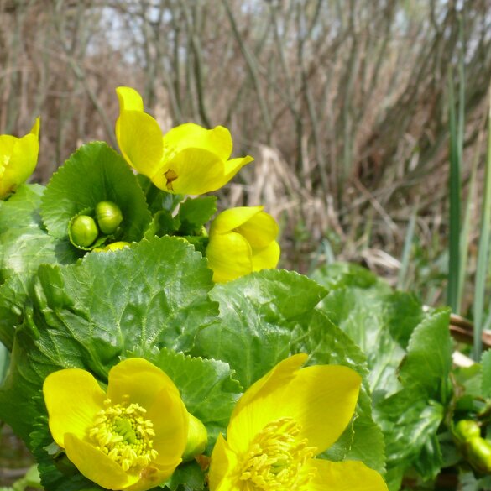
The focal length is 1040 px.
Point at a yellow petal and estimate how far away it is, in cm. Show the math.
Pixel: (302, 404)
Endpoints: (230, 420), (357, 393)
Span in the image = √((357 − 230)² + (420 − 393)²) = 130 px
Real span ≈ 2.6 cm
Distance from the camera = focal length × real span / span in the image = 1040 × 2.6 / 130 = 20.8 cm
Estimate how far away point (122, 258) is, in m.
0.225
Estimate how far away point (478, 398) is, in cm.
30.8
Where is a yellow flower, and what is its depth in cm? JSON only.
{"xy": [294, 468], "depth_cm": 20.9}
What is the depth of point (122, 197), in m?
0.244
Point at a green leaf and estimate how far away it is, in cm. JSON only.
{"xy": [102, 320], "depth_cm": 22.2}
